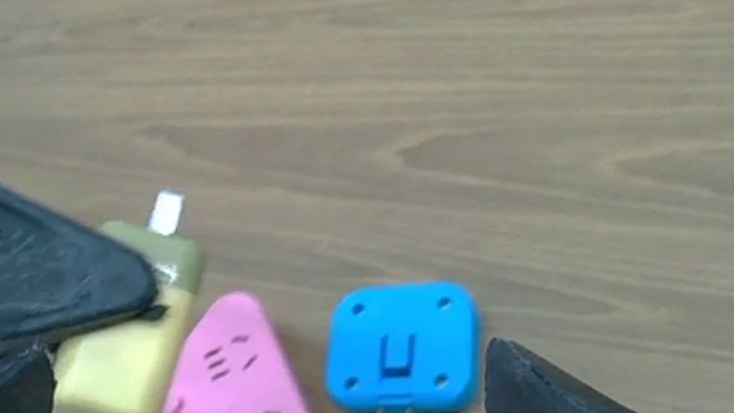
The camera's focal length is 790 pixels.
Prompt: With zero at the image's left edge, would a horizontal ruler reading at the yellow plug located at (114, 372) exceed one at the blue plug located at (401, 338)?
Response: no

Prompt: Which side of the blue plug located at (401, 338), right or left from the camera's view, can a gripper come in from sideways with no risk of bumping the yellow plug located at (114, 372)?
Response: right

